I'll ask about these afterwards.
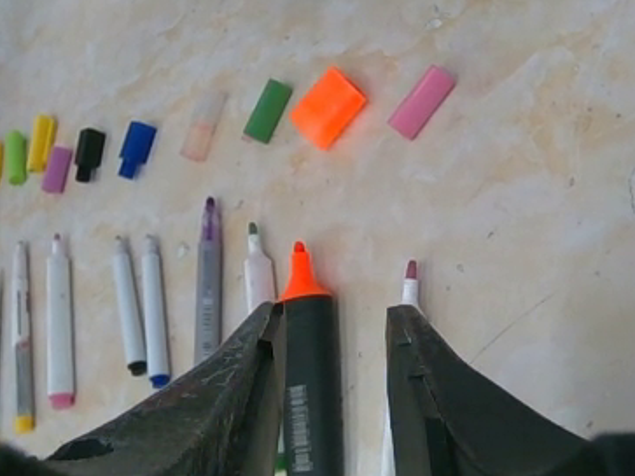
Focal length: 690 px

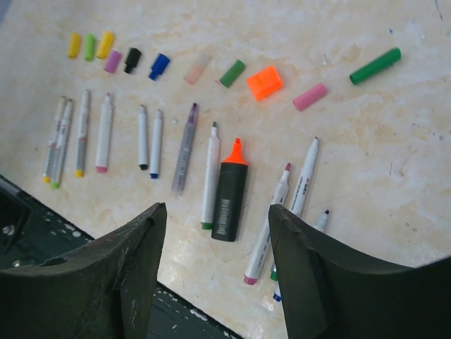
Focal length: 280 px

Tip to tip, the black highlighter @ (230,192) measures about 10 cm.
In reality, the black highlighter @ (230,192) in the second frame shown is 3 cm wide.
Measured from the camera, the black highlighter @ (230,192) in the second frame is 26 cm away.
